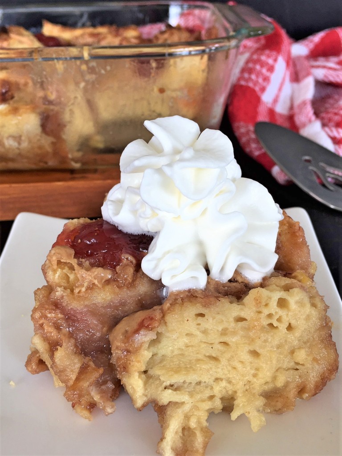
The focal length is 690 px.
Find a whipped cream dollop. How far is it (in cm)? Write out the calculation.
Pixel: (193, 207)
Endpoints: (132, 143), (260, 278)
Span in pixels = sqrt((260 - 132)**2 + (278 - 143)**2) = 186 px
Physical span ~ 7.3 cm
Distance = focal length * physical span / span in pixels = 690 * 7.3 / 186 = 27.1 cm
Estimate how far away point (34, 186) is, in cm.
37.7
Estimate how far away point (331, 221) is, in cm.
37.4
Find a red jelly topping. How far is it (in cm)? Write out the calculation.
Pixel: (103, 244)
Endpoints: (57, 238), (147, 249)
Span in pixels = sqrt((147 - 57)**2 + (249 - 238)**2) = 91 px
Physical span ~ 3.7 cm
Distance = focal length * physical span / span in pixels = 690 * 3.7 / 91 = 28.1 cm
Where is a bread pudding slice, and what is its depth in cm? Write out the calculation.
Pixel: (87, 309)
Endpoints: (72, 406), (105, 223)
Span in pixels = sqrt((105 - 72)**2 + (406 - 223)**2) = 186 px
Physical span ~ 7.2 cm
Distance = focal length * physical span / span in pixels = 690 * 7.2 / 186 = 26.7 cm
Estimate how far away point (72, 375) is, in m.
0.261
